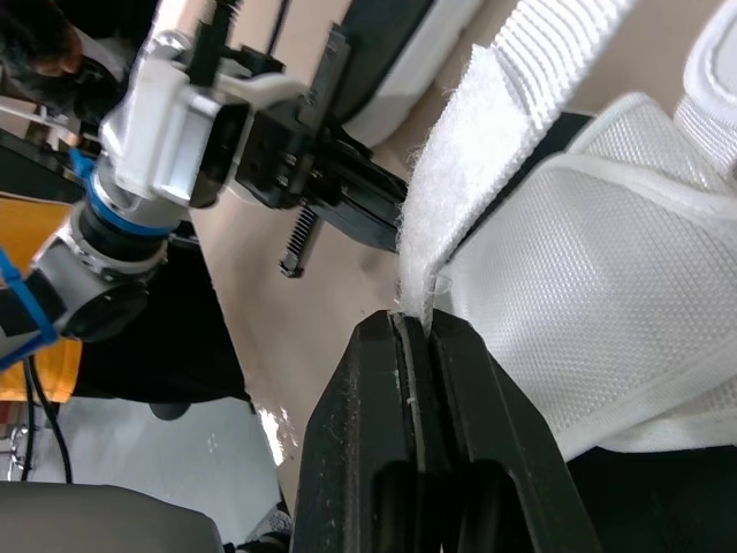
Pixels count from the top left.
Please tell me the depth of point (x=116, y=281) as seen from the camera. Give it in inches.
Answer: 12.0 inches
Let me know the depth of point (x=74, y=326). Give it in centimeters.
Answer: 30.1 centimeters
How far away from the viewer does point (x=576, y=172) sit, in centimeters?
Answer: 17.2 centimeters
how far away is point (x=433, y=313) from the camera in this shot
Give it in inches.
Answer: 3.2 inches
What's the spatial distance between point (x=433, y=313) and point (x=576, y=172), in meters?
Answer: 0.122 meters
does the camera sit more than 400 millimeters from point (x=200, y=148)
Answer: No
